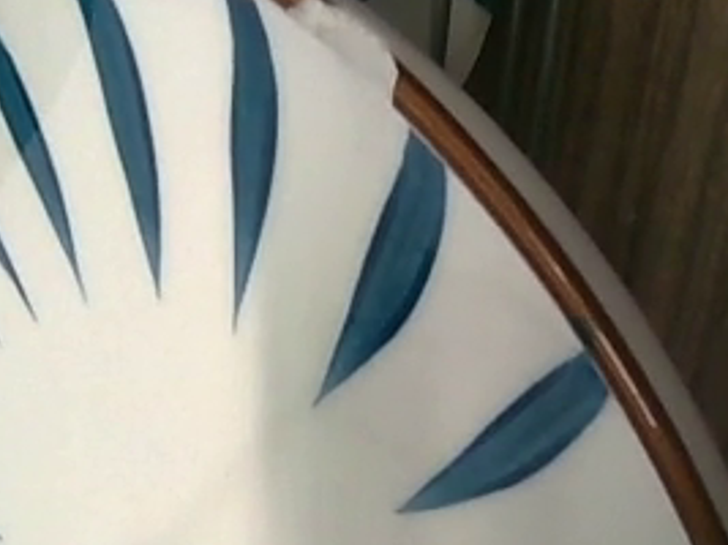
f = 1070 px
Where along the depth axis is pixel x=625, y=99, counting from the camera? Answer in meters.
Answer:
It's about 0.237 meters away.
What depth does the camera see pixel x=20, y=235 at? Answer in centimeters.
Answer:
I'd estimate 16.6 centimeters.
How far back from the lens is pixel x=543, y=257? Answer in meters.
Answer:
Approximately 0.086 meters.
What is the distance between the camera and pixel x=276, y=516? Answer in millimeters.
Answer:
Depth: 147 millimeters.
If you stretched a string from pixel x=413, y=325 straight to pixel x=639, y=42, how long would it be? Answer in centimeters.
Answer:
Roughly 14.2 centimeters in a straight line.
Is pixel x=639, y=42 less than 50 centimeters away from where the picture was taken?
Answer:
Yep.
